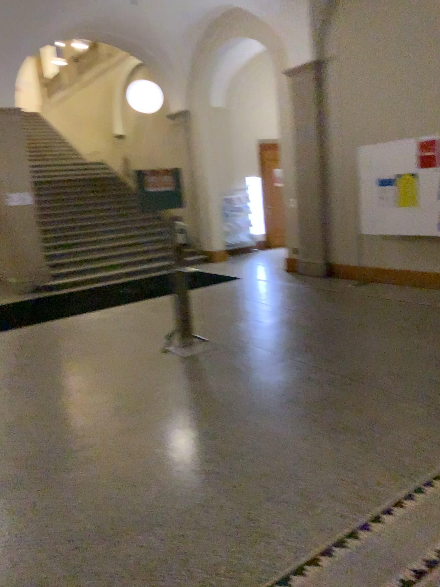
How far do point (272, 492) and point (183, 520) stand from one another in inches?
18.8

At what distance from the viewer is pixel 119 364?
4.61m

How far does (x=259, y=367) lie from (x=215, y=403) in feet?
2.47

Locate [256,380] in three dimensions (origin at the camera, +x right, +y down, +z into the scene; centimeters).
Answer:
(31, 76, 394)

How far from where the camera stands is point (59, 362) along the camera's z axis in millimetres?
4836

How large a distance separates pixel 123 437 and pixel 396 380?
6.79 ft

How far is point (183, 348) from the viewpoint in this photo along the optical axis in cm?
485

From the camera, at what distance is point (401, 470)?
8.49 feet

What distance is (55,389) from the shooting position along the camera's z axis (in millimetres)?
4133

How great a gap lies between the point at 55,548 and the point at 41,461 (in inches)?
34.4

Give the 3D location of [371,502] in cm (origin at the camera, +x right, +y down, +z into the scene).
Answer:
(74, 104, 235)

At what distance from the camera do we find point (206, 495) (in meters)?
2.51

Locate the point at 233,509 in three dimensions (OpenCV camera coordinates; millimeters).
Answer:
(72, 1087, 2379)

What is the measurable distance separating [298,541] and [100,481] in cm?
116

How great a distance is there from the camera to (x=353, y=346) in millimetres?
4508

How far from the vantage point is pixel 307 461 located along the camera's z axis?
2.74 metres

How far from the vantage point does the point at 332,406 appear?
337 cm
